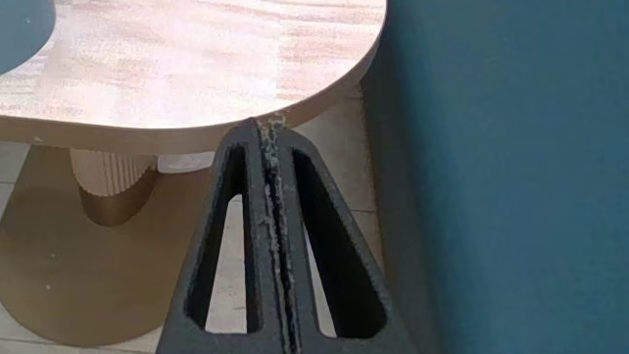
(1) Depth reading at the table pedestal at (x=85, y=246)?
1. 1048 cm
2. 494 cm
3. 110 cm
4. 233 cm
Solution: 3. 110 cm
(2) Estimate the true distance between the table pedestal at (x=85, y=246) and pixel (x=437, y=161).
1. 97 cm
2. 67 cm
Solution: 2. 67 cm
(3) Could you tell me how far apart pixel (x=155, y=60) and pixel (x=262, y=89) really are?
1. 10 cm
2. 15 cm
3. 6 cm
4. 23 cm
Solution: 3. 6 cm
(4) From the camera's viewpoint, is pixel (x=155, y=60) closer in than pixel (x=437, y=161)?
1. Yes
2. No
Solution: 1. Yes
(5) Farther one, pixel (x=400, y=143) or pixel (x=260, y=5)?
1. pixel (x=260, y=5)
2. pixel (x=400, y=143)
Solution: 2. pixel (x=400, y=143)
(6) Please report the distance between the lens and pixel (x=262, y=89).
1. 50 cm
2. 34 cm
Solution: 2. 34 cm
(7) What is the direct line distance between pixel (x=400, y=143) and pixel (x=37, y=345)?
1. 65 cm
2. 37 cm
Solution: 1. 65 cm
